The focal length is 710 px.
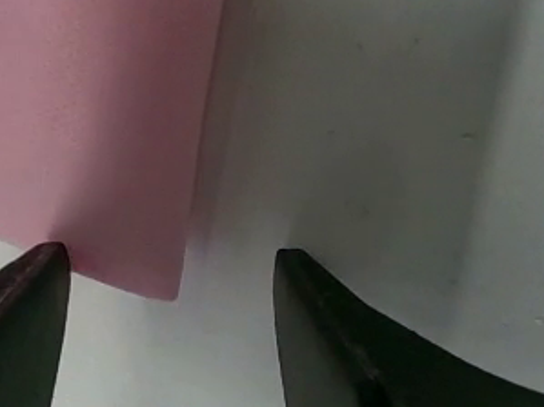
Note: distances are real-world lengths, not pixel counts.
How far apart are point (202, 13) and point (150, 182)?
38 millimetres

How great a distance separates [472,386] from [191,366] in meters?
0.107

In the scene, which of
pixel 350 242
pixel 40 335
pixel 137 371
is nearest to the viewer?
pixel 40 335

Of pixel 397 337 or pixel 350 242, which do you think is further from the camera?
pixel 350 242

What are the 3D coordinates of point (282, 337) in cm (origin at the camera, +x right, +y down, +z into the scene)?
(0.2, 2.6, 14.3)

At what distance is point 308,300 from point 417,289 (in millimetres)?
41

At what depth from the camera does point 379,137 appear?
13.7 centimetres

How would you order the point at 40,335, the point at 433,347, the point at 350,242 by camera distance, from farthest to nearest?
the point at 350,242 > the point at 40,335 > the point at 433,347

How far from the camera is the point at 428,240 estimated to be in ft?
0.470

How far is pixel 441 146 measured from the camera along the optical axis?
0.134m

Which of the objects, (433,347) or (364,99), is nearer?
(433,347)

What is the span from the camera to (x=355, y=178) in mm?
142

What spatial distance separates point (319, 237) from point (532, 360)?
48 millimetres

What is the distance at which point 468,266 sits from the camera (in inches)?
5.64

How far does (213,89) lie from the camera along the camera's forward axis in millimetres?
143

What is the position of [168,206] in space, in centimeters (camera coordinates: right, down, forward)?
(-2.3, 0.1, 15.3)

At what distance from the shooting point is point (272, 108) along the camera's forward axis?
5.53 inches

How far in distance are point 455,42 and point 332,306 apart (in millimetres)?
51

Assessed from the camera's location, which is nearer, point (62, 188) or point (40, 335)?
point (40, 335)

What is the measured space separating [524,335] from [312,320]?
0.056m

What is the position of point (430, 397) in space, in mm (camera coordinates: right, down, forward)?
(16, 20, 75)

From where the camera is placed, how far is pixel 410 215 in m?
0.142

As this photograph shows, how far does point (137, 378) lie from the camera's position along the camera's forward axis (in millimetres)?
184
